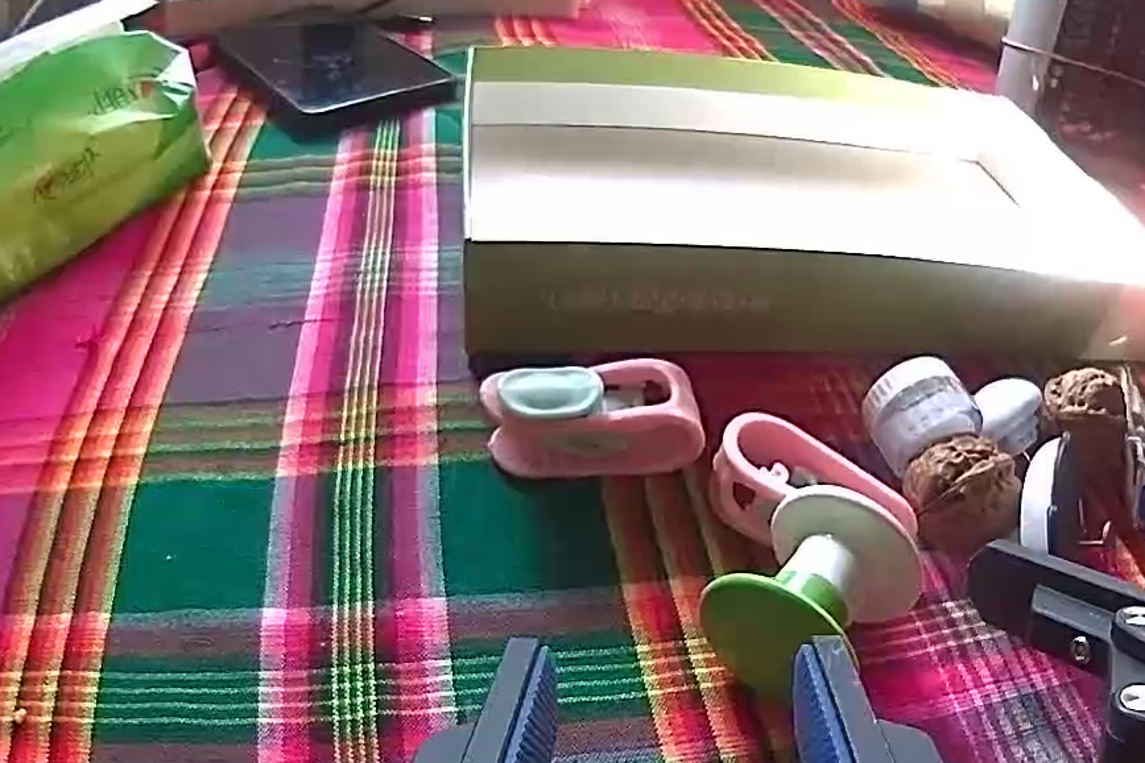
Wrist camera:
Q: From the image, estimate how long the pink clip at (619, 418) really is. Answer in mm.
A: Roughly 44 mm
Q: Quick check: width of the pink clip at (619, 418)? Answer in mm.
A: Roughly 24 mm
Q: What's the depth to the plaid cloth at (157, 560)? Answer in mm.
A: Roughly 152 mm
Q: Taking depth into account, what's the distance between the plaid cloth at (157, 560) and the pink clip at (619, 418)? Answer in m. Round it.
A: Roughly 0.11 m
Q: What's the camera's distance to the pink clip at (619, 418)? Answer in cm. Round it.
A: Roughly 17 cm
